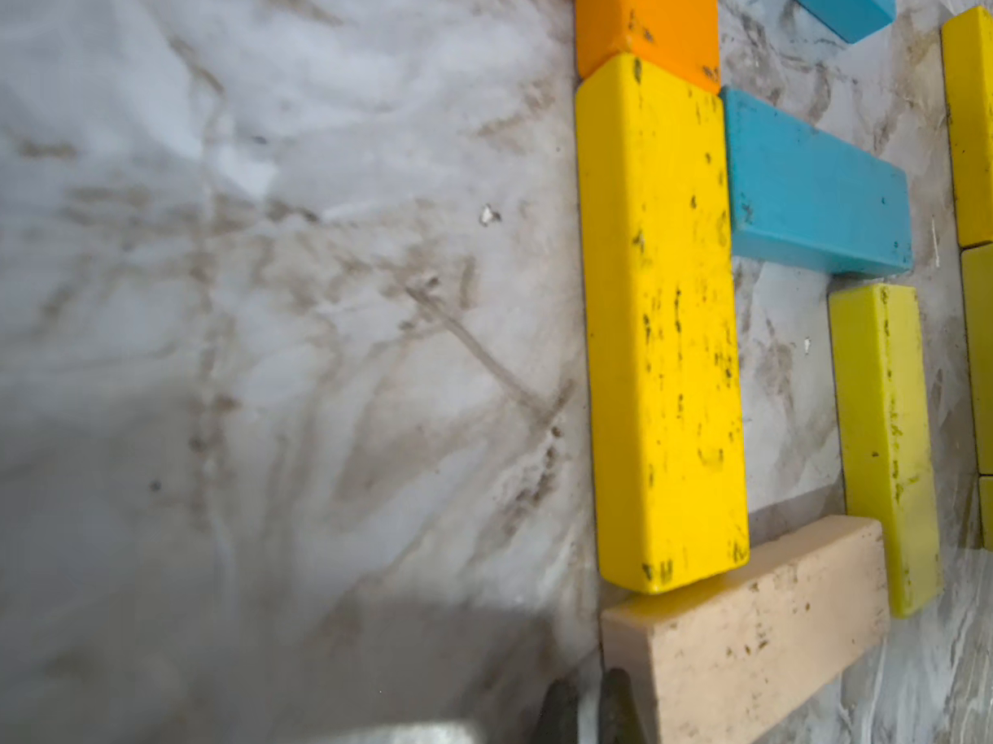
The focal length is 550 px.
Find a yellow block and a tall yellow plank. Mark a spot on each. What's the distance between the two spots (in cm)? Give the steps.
Yellow block: at (651, 123), depth ≈ 10.0 cm
Tall yellow plank: at (971, 35), depth ≈ 22.8 cm
Offset across the image ≈ 17.9 cm
Depth offset = 22.8 − 10.0 = 12.8 cm
Total distance = √(offset across the image² + depth offset²) = √(17.9² + 12.8²) = 22.0 cm
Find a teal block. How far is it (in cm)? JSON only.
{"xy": [819, 201], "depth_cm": 13.6}
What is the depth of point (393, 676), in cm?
8.1
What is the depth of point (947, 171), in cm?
23.2
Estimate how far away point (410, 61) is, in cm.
8.8
